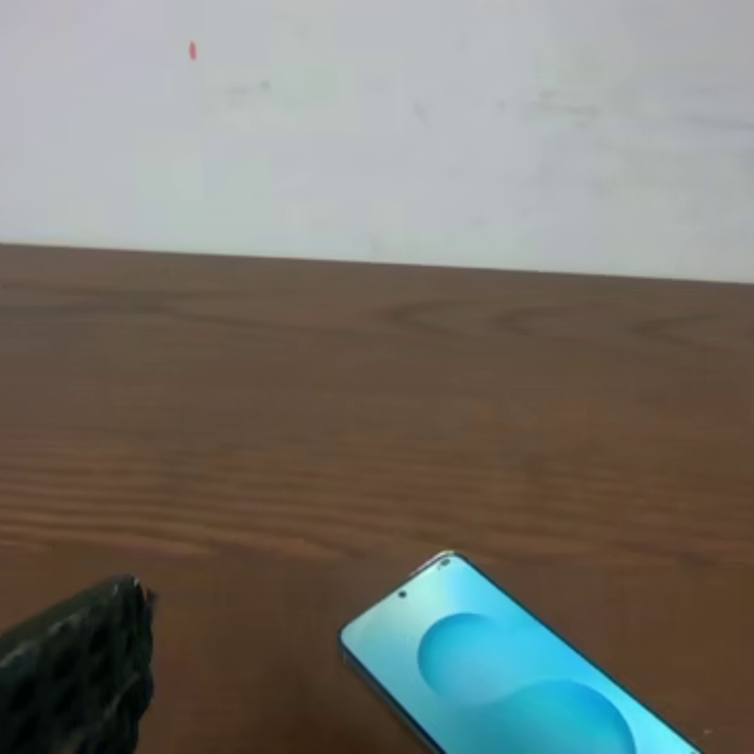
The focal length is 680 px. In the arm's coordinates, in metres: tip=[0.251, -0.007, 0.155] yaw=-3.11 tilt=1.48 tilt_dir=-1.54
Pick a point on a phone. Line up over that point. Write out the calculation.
Phone: pixel (514, 681)
Going straight down, the gripper lands: below the image
Error right in the image: about 0.027 m
Error up in the image: about 0.099 m
Image right, in the arm's axes = (cos(yaw), sin(yaw)) = (cos(-3.11), sin(-3.11)) = (-1.000, -0.032)
Image up, in the arm's axes = (-sin(yaw), cos(yaw)) = (0.032, -1.000)
Move = error right * image right + error up * image up = 0.027 * (-1.000, -0.032) + 0.099 * (0.032, -1.000) = (-0.024, -0.100) m
Goal = tip + move = (0.251, -0.007) + (-0.024, -0.100) = (0.227, -0.107) m
Distance to move = sqrt((-0.024)^2 + (-0.100)^2) = 0.103 m
Lined up already (within 0.02 m)? 0.103 >= 0.02, so no
